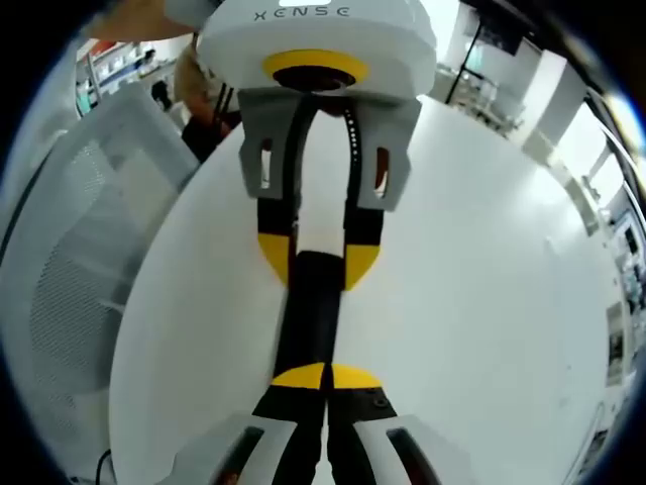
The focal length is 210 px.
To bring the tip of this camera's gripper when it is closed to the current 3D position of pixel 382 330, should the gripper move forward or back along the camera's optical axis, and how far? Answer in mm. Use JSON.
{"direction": "forward", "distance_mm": 28}

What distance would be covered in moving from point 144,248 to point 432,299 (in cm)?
31.3

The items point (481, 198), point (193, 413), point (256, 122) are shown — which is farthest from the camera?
point (481, 198)

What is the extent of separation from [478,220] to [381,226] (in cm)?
19.8

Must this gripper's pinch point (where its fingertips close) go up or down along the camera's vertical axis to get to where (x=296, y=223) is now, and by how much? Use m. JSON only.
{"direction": "up", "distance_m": 0.079}

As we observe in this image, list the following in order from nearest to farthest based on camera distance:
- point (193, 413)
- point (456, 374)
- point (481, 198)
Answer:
point (193, 413) < point (456, 374) < point (481, 198)

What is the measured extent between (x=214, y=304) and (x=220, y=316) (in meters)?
0.01

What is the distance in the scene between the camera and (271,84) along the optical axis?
0.06 metres

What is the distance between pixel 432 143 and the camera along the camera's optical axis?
289 millimetres

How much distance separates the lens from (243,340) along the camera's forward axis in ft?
0.47

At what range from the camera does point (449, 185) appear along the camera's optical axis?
24.2 cm

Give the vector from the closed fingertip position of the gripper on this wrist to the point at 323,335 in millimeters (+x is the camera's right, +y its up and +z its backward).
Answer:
(-12, 4, -10)

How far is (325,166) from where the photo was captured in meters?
0.23

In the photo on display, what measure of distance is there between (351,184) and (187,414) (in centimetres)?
20.5

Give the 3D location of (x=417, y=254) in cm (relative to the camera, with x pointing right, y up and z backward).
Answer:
(8.8, 0.6, -18.8)

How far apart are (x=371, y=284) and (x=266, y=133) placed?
0.13m

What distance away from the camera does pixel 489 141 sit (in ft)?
1.18

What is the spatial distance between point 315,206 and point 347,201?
91mm

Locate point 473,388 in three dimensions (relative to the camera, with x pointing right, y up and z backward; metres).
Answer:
(0.137, -0.118, -0.133)

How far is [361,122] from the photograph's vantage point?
0.09 m

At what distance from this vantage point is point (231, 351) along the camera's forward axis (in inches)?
5.49

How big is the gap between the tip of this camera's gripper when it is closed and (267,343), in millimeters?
56

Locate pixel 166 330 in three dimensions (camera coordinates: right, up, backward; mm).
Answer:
(-134, -60, -138)

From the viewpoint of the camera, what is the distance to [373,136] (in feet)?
0.29

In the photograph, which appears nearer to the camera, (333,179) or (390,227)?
(390,227)

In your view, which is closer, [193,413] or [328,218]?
[193,413]
